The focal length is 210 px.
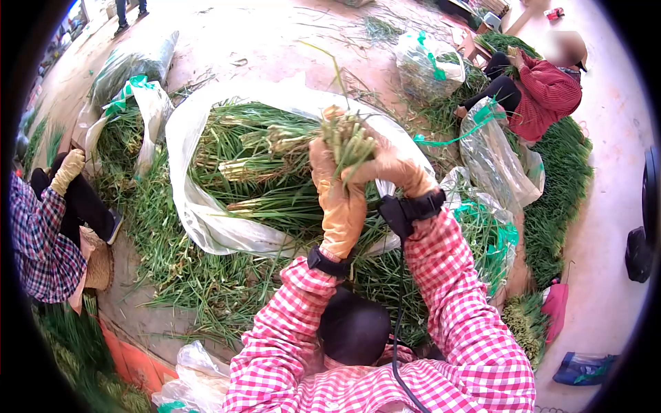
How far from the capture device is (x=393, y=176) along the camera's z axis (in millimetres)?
268

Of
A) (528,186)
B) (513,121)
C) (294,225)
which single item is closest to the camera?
(294,225)

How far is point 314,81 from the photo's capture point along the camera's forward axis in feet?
3.135

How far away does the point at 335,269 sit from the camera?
290mm

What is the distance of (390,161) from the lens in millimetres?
267

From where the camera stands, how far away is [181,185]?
0.312m

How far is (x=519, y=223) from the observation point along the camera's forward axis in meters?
1.131

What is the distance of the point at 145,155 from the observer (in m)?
0.543

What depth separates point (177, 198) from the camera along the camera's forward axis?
31.7 centimetres

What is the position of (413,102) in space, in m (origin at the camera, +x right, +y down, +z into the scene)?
(0.442, -0.549, 1.063)

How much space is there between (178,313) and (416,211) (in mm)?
852

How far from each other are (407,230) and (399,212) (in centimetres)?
3.6

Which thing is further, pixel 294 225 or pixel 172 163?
pixel 294 225

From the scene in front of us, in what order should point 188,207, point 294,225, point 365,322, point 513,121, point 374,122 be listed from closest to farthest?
point 365,322 → point 188,207 → point 294,225 → point 374,122 → point 513,121

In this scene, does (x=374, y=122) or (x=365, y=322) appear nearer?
(x=365, y=322)

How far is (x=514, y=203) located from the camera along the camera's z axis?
2.918ft

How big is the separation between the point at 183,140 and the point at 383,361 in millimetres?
582

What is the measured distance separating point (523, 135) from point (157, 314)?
7.345 feet

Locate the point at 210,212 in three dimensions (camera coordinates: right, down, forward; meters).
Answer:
(-0.254, 0.026, 0.378)

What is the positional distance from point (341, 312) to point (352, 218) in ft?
0.539

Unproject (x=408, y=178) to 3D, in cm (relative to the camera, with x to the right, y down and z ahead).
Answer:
(9.8, -2.9, 27.6)

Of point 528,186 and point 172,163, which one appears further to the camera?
point 528,186

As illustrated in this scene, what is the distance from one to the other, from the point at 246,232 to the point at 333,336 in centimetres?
27.5
